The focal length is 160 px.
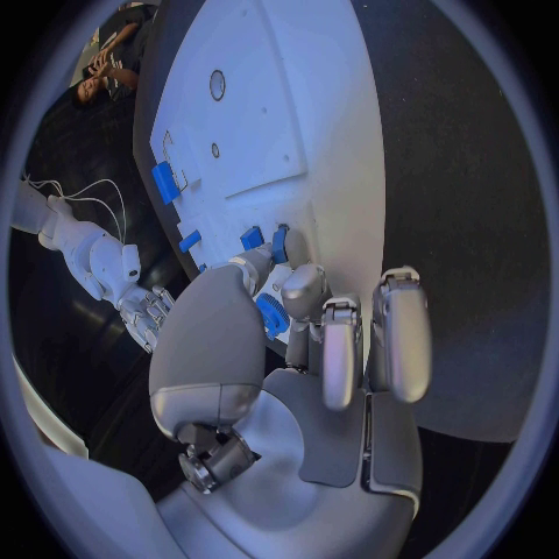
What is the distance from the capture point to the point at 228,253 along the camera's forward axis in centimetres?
23.1

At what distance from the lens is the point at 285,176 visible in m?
0.106

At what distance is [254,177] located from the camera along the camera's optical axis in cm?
12.3

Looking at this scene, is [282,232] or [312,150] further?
[282,232]

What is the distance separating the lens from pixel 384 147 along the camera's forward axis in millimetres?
63

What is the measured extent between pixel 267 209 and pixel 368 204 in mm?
82

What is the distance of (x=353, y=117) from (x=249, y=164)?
86 mm

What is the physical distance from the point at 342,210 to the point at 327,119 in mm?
49

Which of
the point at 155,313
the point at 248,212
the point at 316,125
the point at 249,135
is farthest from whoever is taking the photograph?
the point at 155,313

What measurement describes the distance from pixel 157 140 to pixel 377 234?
36.2cm

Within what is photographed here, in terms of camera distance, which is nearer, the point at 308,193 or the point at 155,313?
the point at 308,193

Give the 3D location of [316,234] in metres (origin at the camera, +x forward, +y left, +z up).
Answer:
(0.123, -0.027, 0.029)

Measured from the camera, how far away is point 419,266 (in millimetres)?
83

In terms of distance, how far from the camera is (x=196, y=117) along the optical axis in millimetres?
120

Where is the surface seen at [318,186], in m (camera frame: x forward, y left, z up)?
(0.101, -0.025, 0.052)

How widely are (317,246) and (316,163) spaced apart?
0.175 ft

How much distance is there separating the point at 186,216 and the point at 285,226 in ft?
0.814

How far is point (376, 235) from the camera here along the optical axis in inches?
3.70

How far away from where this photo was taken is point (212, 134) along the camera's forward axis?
0.122 metres

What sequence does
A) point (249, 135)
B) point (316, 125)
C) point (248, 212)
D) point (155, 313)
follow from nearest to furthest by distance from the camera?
1. point (316, 125)
2. point (249, 135)
3. point (248, 212)
4. point (155, 313)

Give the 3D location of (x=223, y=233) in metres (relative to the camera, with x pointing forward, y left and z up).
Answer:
(0.213, 0.083, 0.054)

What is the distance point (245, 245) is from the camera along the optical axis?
149 millimetres
